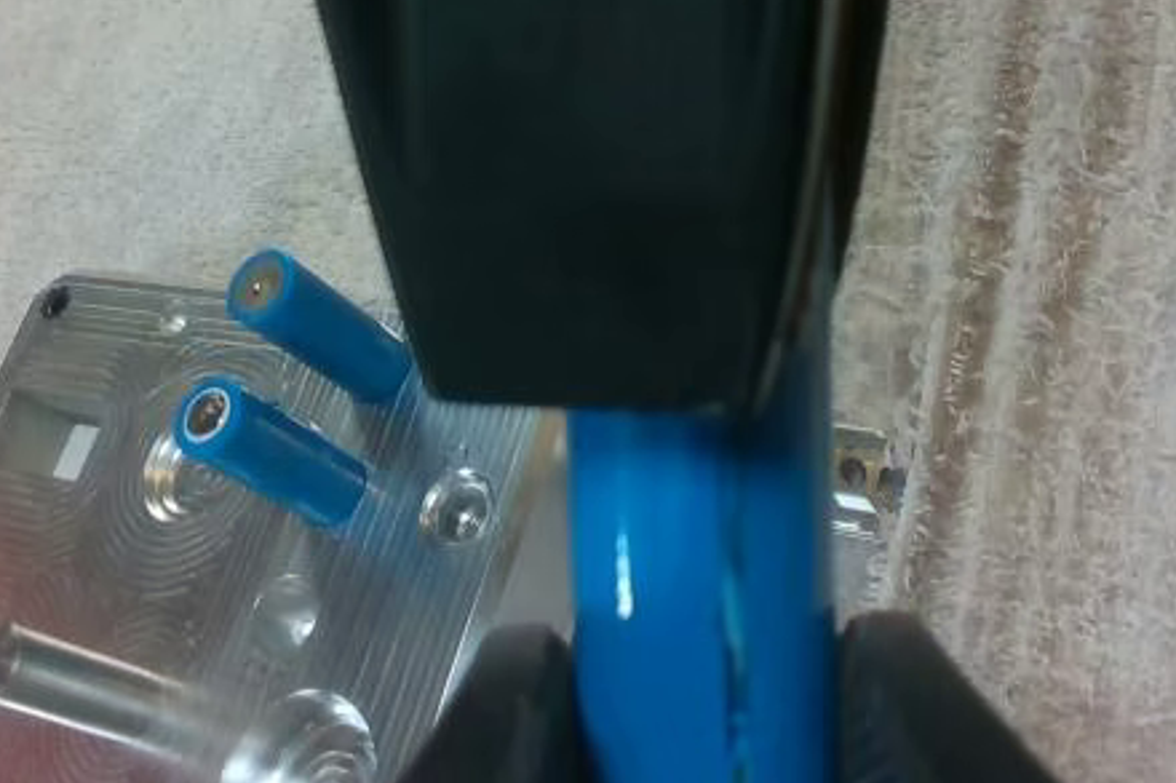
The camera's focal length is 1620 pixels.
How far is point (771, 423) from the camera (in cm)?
9.2
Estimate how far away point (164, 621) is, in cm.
38.5
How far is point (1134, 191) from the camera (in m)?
0.387
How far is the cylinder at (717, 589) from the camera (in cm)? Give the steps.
Physical span ≈ 1.5 cm
Endpoints: (574, 593), (831, 586)
Apparent span = √((831 - 574)² + (593 - 586)²) = 257 px
Distance from the camera = focal length · physical span / apparent span = 1620 · 1.5 / 257 = 9.5 cm
